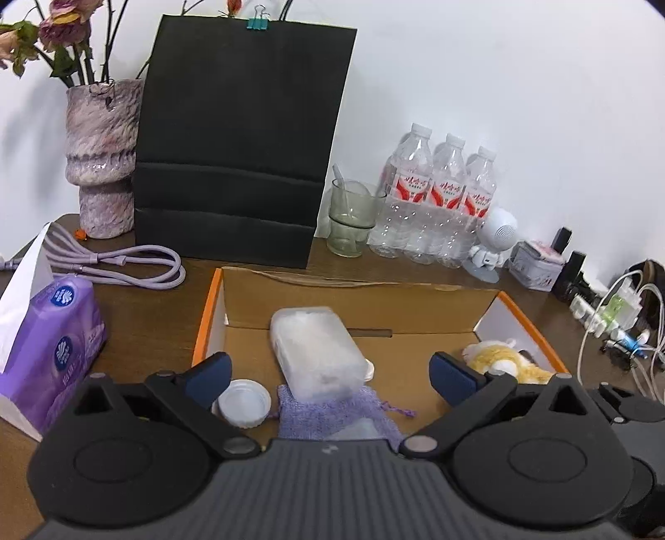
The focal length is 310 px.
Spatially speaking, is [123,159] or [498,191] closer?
[123,159]

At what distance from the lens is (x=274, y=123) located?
32.6 cm

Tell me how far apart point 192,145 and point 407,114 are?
0.319m

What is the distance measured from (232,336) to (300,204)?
0.184 meters

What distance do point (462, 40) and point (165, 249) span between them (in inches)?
21.26

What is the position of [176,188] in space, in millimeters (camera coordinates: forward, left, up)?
(345, 193, 112)

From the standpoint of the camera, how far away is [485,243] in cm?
51.0

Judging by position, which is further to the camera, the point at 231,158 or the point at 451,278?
the point at 451,278

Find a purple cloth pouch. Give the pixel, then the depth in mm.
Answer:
(332, 411), 226 mm

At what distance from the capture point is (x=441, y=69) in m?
0.382

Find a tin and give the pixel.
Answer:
[536,269]

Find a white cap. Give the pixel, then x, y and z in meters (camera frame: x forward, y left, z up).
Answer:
(244, 403), at (0.215, 0.065, -0.095)

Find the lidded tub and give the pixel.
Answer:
(318, 352)

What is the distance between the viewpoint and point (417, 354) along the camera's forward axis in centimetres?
32.4

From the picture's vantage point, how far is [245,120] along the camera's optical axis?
0.319 m

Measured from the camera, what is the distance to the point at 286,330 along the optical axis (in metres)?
0.261

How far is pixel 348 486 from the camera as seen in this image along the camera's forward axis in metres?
0.047

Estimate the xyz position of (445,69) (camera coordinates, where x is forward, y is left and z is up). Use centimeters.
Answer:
(38.2, -17.9, 32.6)

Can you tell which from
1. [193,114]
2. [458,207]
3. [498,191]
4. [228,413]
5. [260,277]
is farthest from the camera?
[498,191]

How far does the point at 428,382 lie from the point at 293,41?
1.321 ft

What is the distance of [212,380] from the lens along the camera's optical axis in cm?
11.2

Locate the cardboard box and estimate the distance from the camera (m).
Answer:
(362,286), 0.300 m
